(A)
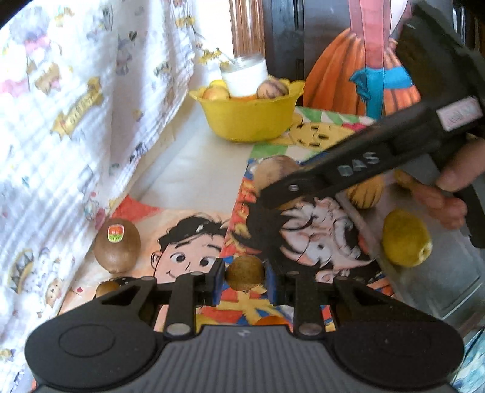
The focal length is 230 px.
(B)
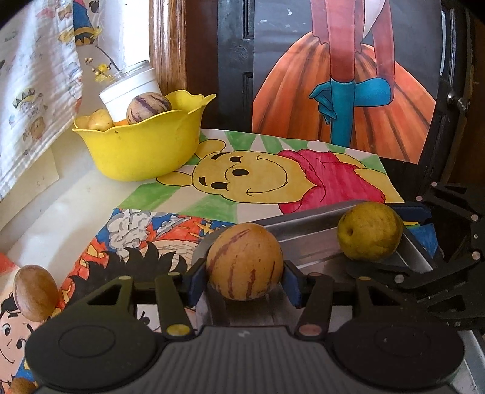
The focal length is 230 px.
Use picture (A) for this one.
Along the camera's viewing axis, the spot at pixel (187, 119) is 0.42m out.
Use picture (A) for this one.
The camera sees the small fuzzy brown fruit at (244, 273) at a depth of 0.13m.
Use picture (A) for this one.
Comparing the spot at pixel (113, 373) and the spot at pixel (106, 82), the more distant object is the spot at pixel (106, 82).
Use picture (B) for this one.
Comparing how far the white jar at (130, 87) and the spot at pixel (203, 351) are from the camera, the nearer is the spot at pixel (203, 351).
